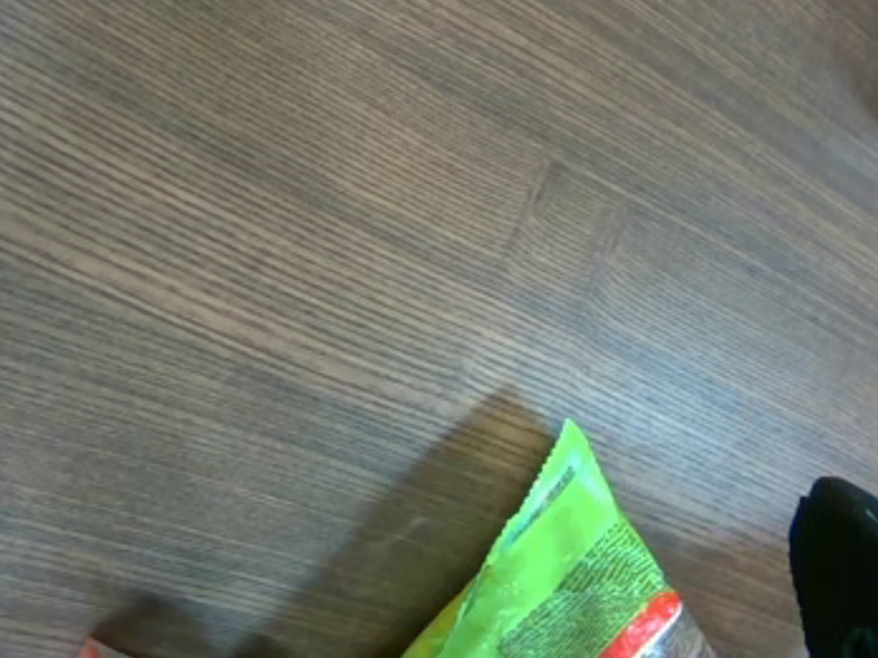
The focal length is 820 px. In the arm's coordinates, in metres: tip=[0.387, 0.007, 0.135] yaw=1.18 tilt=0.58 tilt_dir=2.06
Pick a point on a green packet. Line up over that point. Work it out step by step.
Green packet: at (571, 616)
Spot straight below the gripper: (185, 343)
Error right in the picture ~ 0.115 m
Error up in the picture ~ -0.089 m
Picture right, in the arm's axes = (cos(yaw), sin(yaw)) = (cos(1.18), sin(1.18)) = (0.381, 0.925)
Picture up, in the arm's axes = (-sin(yaw), cos(yaw)) = (-0.925, 0.381)
Move = error right * picture right + error up * picture up = 0.115 * (0.381, 0.925) + (-0.089) * (-0.925, 0.381) = (0.126, 0.072) m
New position = tip + move = (0.387, 0.007) + (0.126, 0.072) = (0.513, 0.079) m
Distance to move = sqrt(0.126**2 + 0.072**2) = 0.145 m
Lined up to begin with (within 0.02 m)? 0.145 >= 0.02, so no
